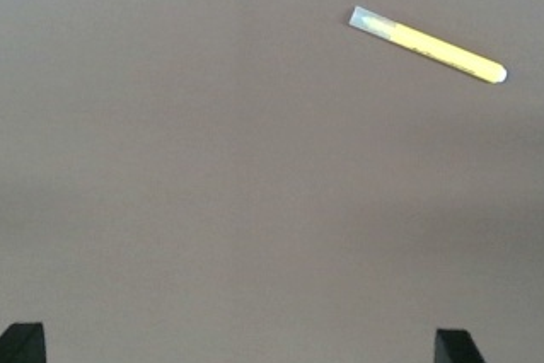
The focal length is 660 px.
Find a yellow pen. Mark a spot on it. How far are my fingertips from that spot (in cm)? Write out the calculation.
Where the fingertips would meet: pixel (247, 341), depth ~ 16.4 cm
Yellow pen: pixel (428, 45), depth ~ 52.1 cm
Forward = object depth - fingertip depth = 52.1 - 16.4 = 35.7 cm
Right of the fingertips ~ 12.0 cm
Down from the fingertips ~ -10.4 cm
Straight-line distance = sqrt(forward**2 + right**2 + down**2) = sqrt(35.7**2 + 12.0**2 + (-10.4)**2) = 39.1 cm
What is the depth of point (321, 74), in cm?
53.8
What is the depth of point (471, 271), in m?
0.568
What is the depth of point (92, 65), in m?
0.540
